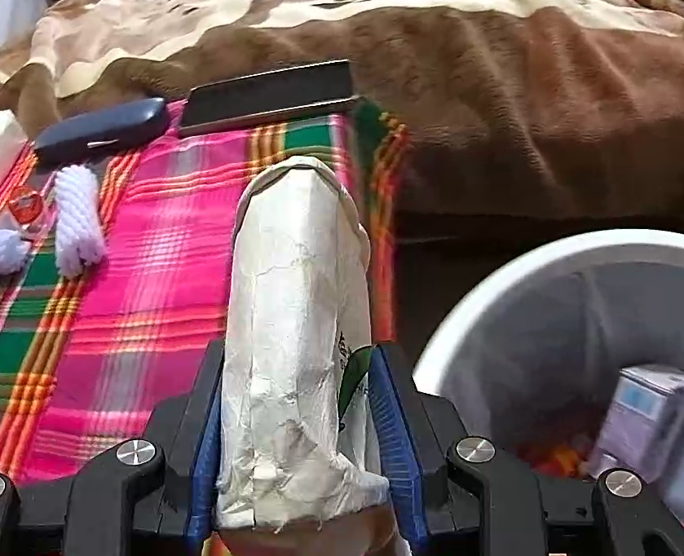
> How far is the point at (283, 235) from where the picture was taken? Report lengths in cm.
approximately 10.7 centimetres
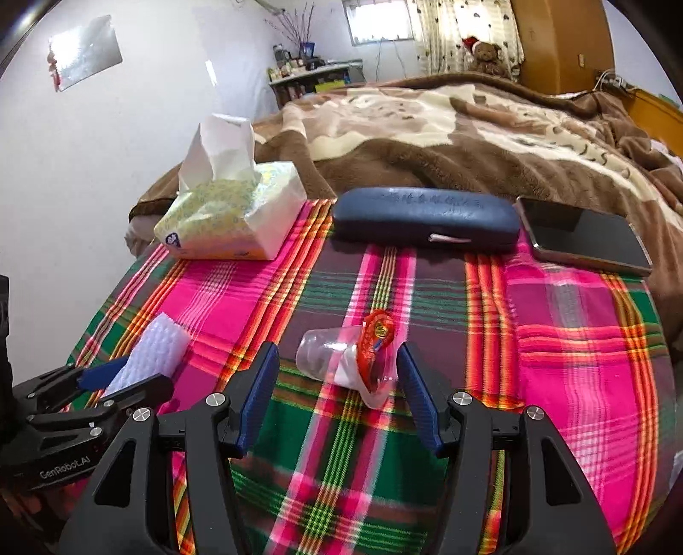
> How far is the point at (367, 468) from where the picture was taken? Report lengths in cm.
approximately 9.9 centimetres
